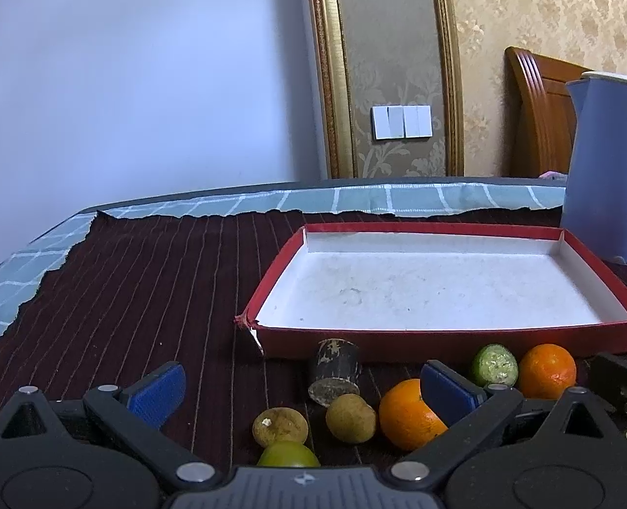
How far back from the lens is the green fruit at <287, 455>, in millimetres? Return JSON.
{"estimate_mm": 158}
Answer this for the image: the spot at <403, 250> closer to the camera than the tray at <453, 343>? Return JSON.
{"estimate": false}
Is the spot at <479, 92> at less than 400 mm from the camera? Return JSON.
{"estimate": false}
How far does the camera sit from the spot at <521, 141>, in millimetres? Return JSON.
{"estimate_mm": 1007}
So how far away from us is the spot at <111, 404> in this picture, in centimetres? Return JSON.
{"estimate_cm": 7.9}
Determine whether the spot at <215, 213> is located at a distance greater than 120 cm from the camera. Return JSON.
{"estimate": false}
